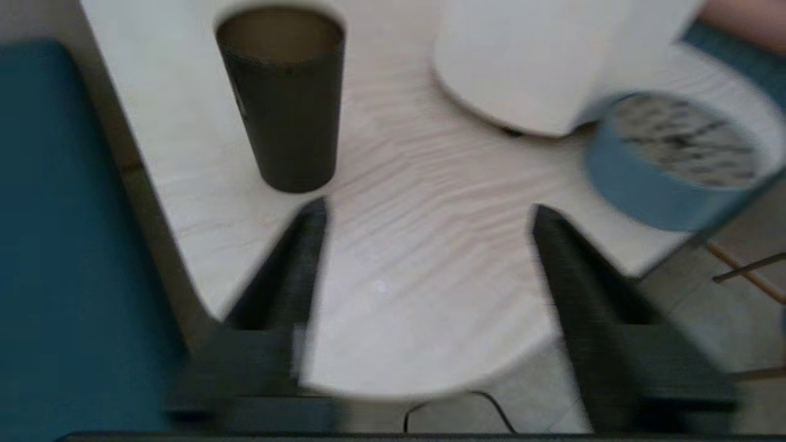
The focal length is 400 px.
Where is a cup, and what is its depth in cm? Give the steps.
Pixel: (279, 40)
Opposite edges: (240, 112), (341, 79)
Apparent size = sqrt((341 - 240)**2 + (112 - 79)**2) = 106 px
True size ~ 7.2 cm
Distance from the camera = focal length * true size / apparent size = 400 * 7.2 / 106 = 27.2 cm
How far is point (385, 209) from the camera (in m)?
0.322
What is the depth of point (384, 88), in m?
0.431
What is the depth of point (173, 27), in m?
0.478
